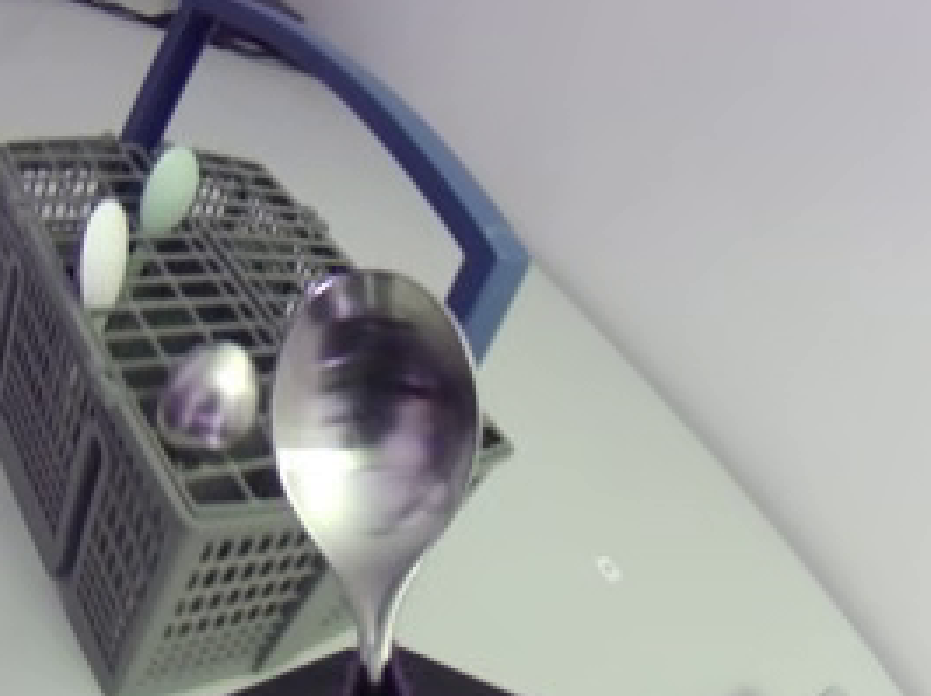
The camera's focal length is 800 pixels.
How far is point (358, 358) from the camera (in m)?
0.108
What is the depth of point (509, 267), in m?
0.209
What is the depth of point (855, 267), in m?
0.586
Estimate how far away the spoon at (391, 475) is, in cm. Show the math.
Actual size: about 2.6 cm
Edge pixels: (281, 475), (470, 475)
Size in the image = 470 - 281 = 189 px
Distance = focal length * actual size / size in the image = 800 * 2.6 / 189 = 11.0 cm
